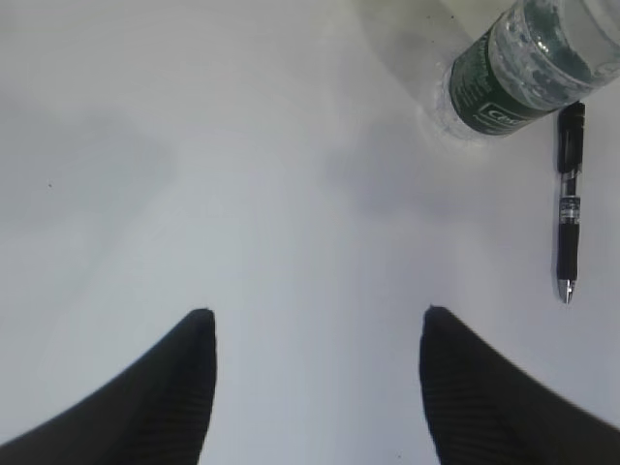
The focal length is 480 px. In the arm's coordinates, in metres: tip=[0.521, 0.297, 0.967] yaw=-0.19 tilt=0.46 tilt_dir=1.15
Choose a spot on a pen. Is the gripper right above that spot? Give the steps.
Pen: pixel (569, 198)
Going straight down, the gripper lands at: (281, 289)
Gap right in the picture ≈ 0.197 m
Gap up in the picture ≈ 0.062 m
Picture right, in the arm's axes = (cos(yaw), sin(yaw)) = (cos(-0.19), sin(-0.19)) = (0.982, -0.189)
Picture up, in the arm's axes = (-sin(yaw), cos(yaw)) = (0.189, 0.982)
Move = gap right × picture right + gap up × picture up = 0.197 × (0.982, -0.189) + 0.062 × (0.189, 0.982) = (0.205, 0.024) m
Goal = tip + move = (0.521, 0.297) + (0.205, 0.024) = (0.726, 0.321) m
Distance to move = √(0.205² + 0.024²) = 0.206 m
Lined up (within 0.02 m)? 0.206 ≥ 0.02, so no
